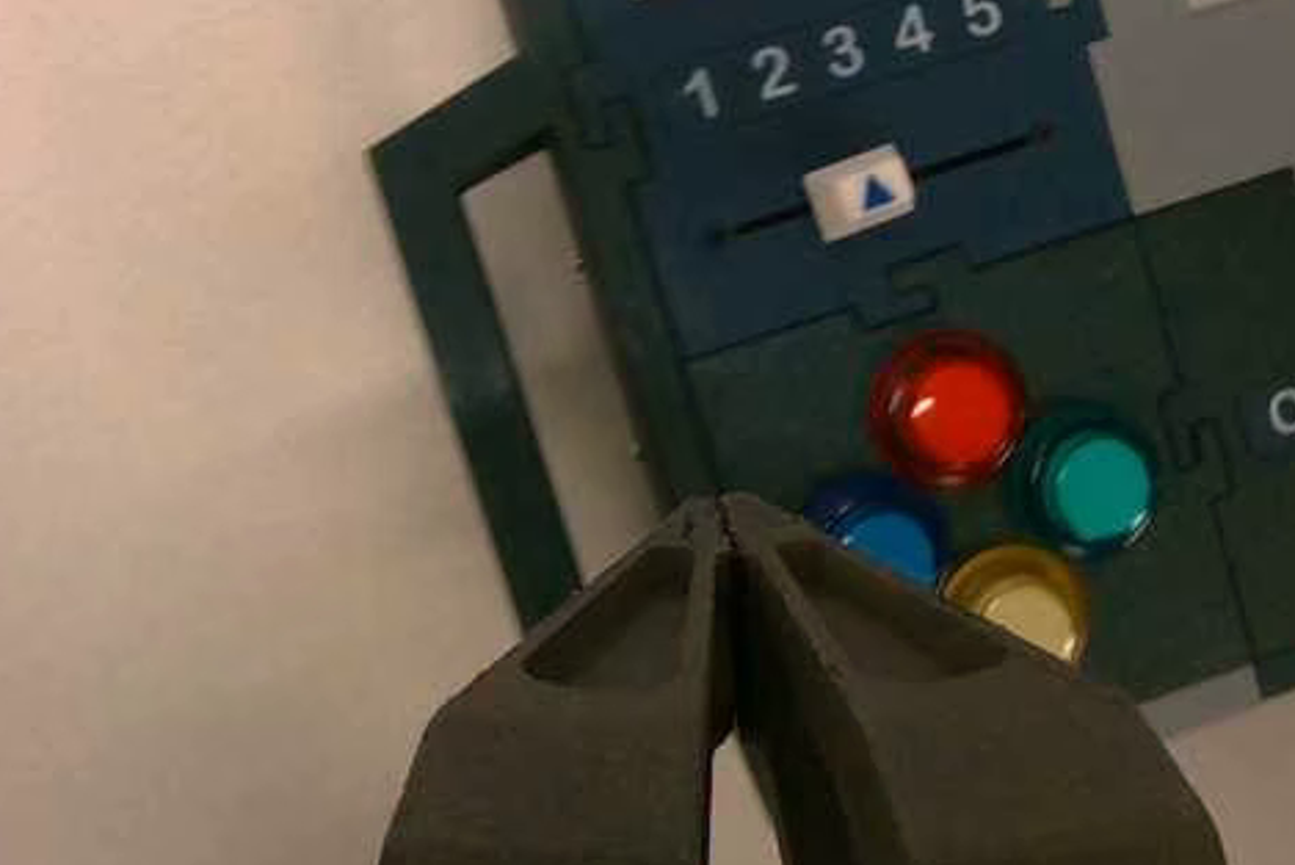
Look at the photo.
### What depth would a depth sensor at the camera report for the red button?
approximately 23.5 centimeters

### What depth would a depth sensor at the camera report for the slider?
approximately 22.7 centimeters

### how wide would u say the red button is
approximately 3.1 centimeters

